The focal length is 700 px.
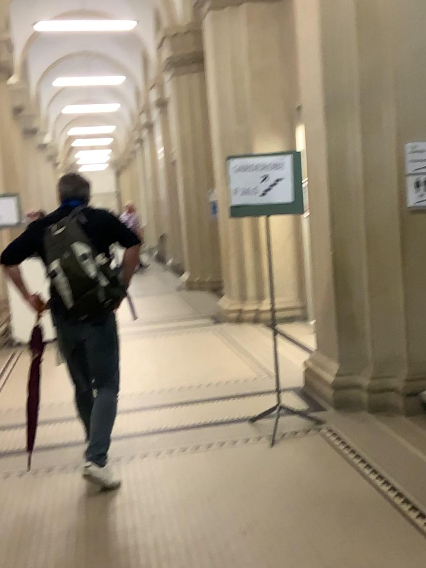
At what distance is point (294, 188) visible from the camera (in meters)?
4.33

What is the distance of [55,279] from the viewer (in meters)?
3.80

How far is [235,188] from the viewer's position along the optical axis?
443 cm

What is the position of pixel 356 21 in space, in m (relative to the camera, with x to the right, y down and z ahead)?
(0.96, -1.76, 4.61)

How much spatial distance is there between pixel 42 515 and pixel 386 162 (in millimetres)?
3011

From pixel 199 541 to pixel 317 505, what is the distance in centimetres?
64

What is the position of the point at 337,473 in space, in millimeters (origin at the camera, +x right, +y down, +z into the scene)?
(678, 1032, 3795)

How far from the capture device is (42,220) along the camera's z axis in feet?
13.1

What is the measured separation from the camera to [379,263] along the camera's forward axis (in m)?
4.75

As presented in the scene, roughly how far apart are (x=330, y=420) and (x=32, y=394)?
6.46 feet

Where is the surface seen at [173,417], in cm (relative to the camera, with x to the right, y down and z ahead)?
(-28, 95, 499)

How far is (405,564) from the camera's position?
2794mm

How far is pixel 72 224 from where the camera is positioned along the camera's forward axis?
393 cm

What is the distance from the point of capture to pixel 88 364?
13.0 ft

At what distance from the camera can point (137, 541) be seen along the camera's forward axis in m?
3.19

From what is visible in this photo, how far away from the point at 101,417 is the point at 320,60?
2820 millimetres
